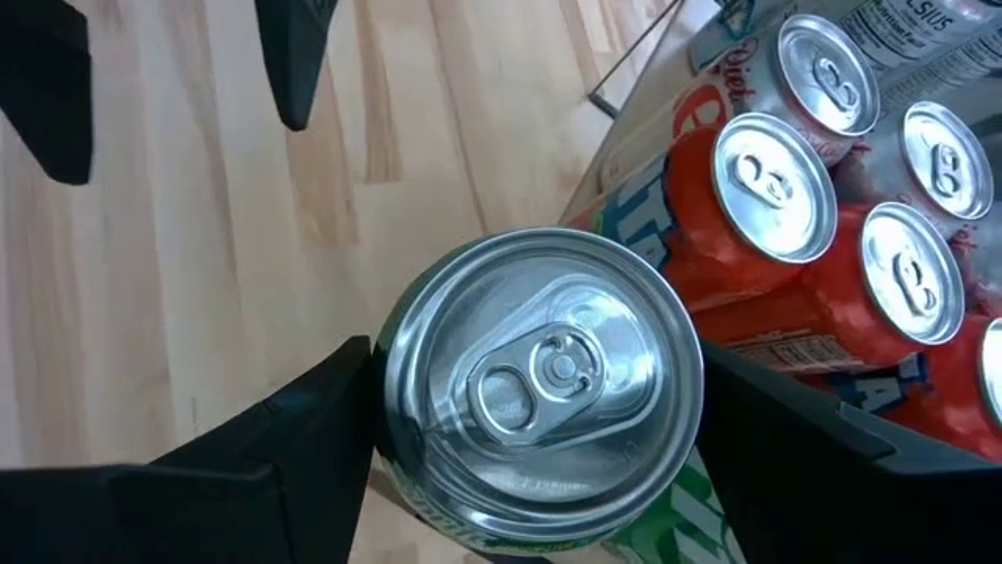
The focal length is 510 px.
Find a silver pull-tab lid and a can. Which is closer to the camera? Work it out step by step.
Silver pull-tab lid: at (910, 267), depth ≈ 18.6 cm
Can: at (537, 345), depth ≈ 8.8 cm
Depths: 8.8 < 18.6
Closer to the camera: can
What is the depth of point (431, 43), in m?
0.458
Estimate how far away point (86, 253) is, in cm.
32.2
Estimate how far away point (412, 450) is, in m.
0.082
